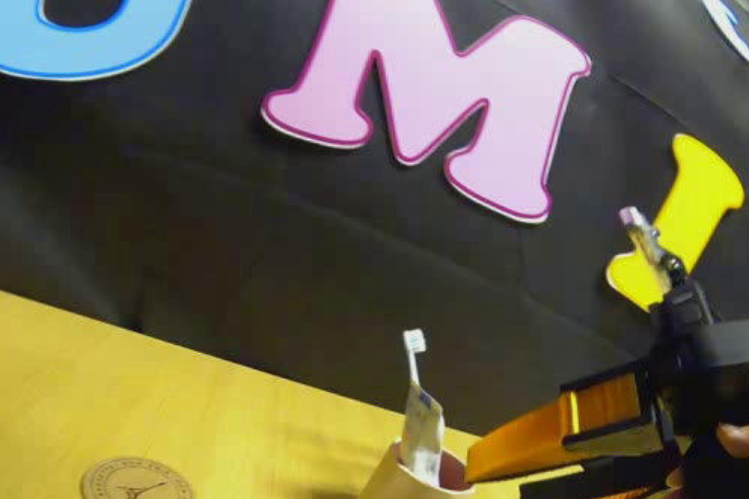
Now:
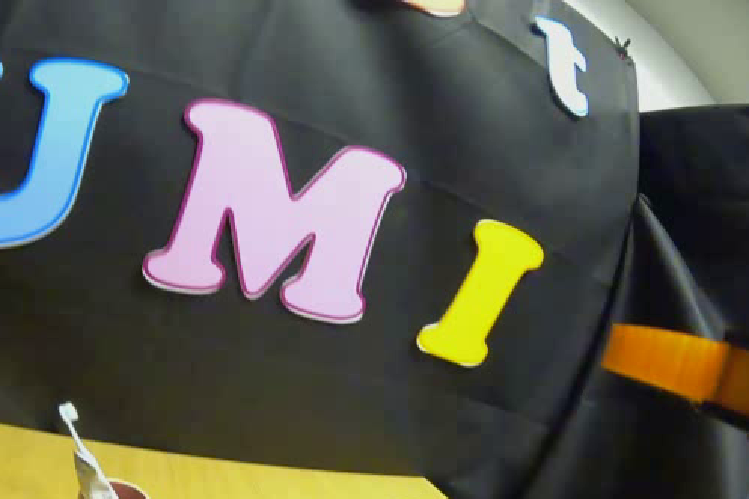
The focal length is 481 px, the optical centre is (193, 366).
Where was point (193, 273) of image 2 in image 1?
[330, 121]
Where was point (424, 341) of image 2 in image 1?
[615, 275]
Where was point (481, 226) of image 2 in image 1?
[679, 141]
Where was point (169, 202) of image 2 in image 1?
[298, 41]
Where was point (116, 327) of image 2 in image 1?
[223, 185]
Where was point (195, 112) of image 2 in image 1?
out of view
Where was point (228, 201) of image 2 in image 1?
[374, 44]
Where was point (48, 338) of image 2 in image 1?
[140, 202]
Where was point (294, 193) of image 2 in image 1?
[459, 50]
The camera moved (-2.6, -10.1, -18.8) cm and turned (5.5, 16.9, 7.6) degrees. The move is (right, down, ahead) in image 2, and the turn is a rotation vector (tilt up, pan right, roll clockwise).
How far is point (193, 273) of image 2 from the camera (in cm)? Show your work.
Same point in image 1: (330, 121)
Lens distortion: too large to triangulate
Depth ≈ 67.9 cm
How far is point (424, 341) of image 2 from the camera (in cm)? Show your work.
Same point in image 1: (615, 275)
Lens distortion: too large to triangulate
Depth ≈ 78.2 cm
